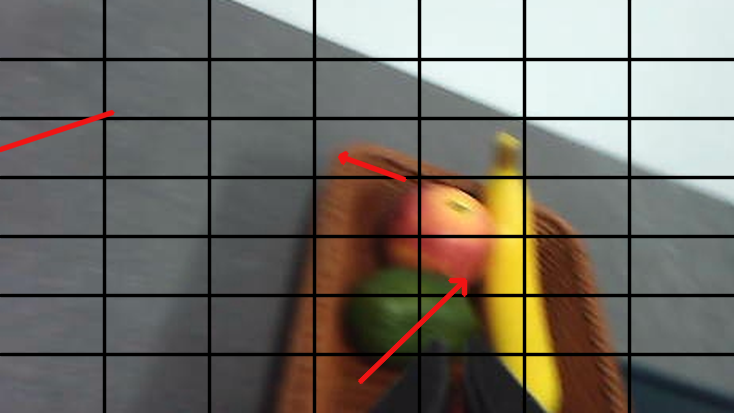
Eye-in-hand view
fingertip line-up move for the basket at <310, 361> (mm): left 69, down 124
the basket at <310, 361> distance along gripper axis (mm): 183
